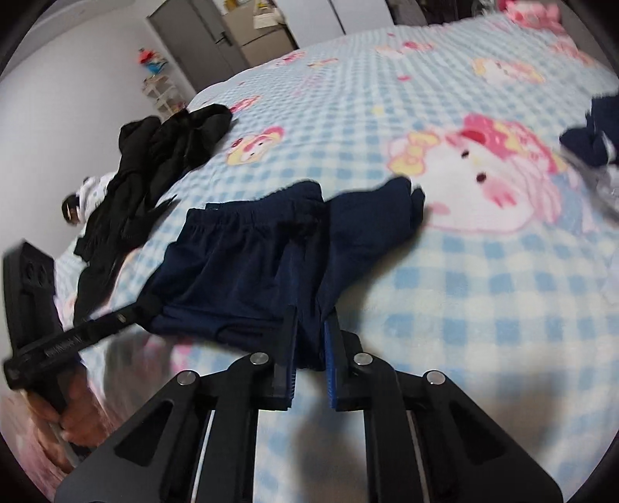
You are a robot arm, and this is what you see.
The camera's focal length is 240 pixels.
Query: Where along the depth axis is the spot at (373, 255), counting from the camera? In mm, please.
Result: 136
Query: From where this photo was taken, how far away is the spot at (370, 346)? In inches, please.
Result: 4.5
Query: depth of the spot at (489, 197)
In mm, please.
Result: 138
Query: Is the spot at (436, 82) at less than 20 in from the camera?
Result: yes
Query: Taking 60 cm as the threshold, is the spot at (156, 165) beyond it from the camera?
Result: no
